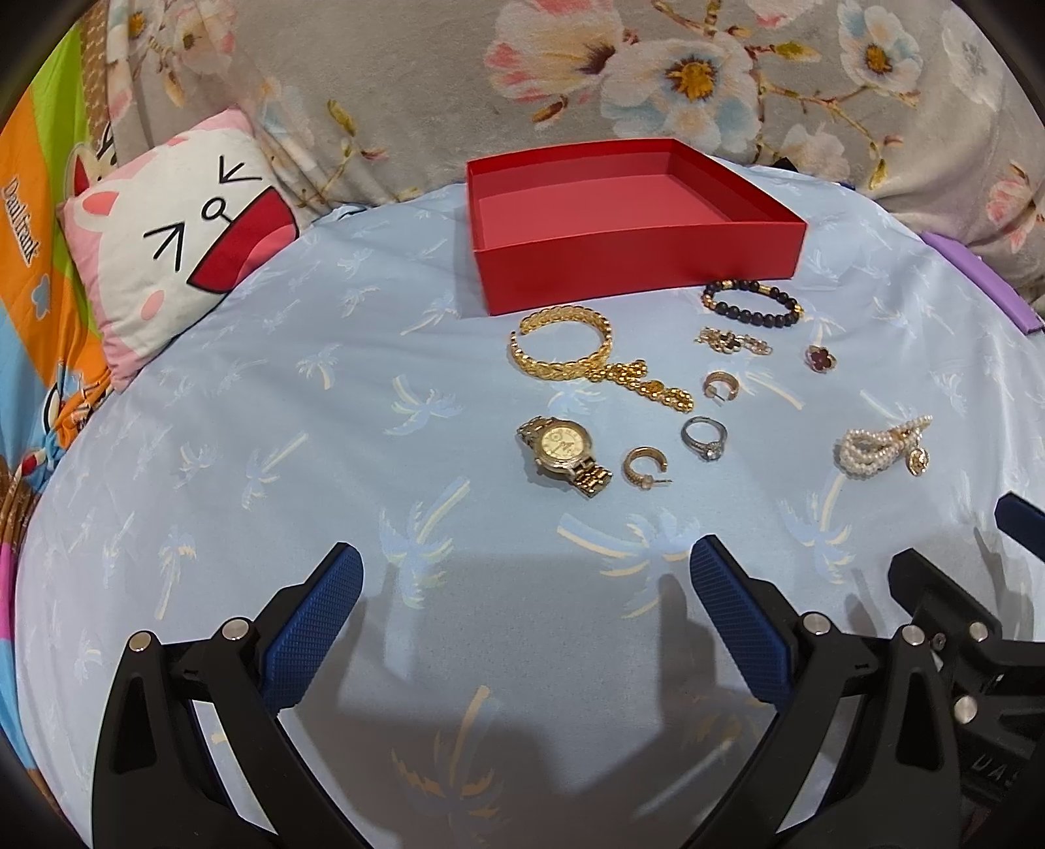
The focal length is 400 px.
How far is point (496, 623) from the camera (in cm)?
12.1
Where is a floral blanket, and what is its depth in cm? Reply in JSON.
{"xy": [371, 101], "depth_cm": 38.6}
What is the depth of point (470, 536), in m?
0.146
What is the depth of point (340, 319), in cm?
28.7
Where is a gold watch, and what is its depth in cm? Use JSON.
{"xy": [560, 443], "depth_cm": 15.5}
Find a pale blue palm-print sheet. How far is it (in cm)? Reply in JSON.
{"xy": [528, 679], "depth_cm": 10.7}
